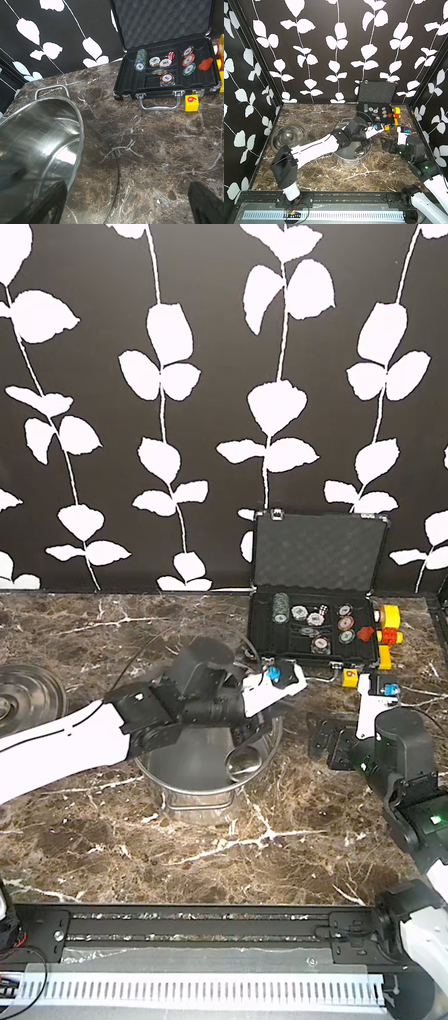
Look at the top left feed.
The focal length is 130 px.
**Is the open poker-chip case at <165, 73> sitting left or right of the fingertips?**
right

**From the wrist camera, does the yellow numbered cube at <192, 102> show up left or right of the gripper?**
right

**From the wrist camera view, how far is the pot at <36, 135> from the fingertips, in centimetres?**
30.7 centimetres

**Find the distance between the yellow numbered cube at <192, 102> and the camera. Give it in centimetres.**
29.4 centimetres

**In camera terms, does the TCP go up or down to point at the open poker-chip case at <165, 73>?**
up

